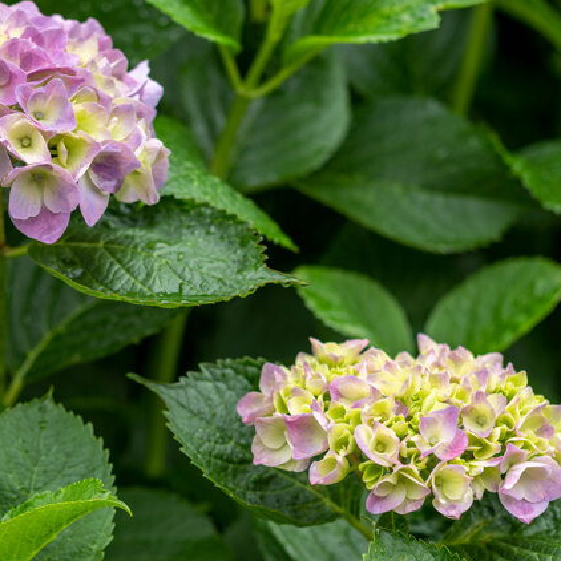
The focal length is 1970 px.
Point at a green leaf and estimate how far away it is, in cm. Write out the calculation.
Pixel: (158, 255)
Endpoints: (28, 253), (283, 277)
Span in pixels = sqrt((283 - 28)^2 + (277 - 253)^2) = 256 px
Actual span: about 10.9 cm
Depth = focal length * actual span / span in pixels = 1970 * 10.9 / 256 = 83.9 cm
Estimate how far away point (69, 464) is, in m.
0.841
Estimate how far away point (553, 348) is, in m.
1.177
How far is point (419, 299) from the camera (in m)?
1.132
